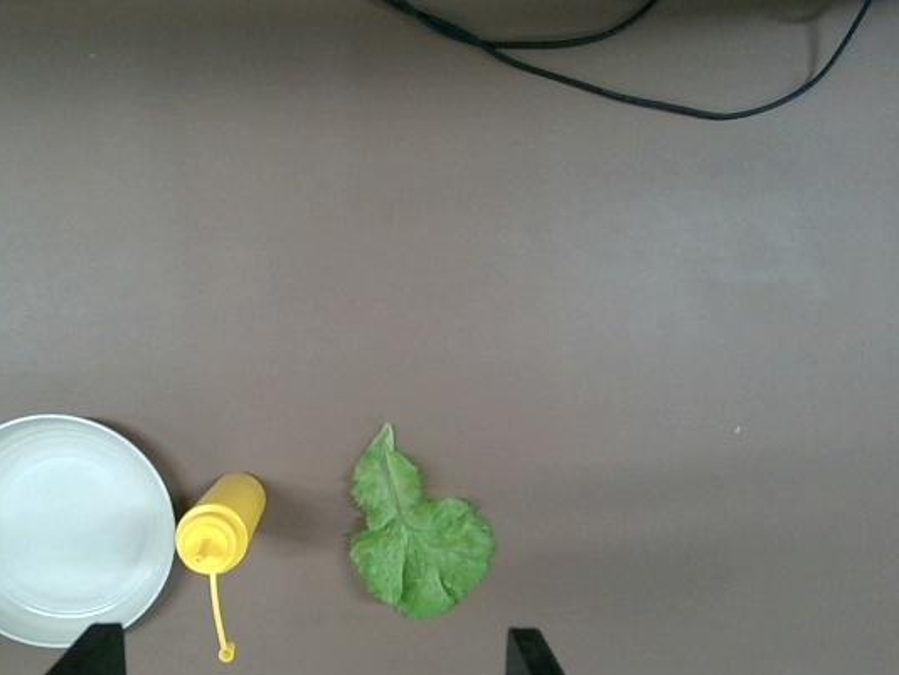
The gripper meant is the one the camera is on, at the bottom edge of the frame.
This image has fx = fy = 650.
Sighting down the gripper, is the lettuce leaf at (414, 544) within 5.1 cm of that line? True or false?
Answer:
false
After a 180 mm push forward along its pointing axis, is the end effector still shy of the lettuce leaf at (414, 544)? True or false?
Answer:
true
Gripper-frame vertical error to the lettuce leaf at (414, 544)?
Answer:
10.6 cm down
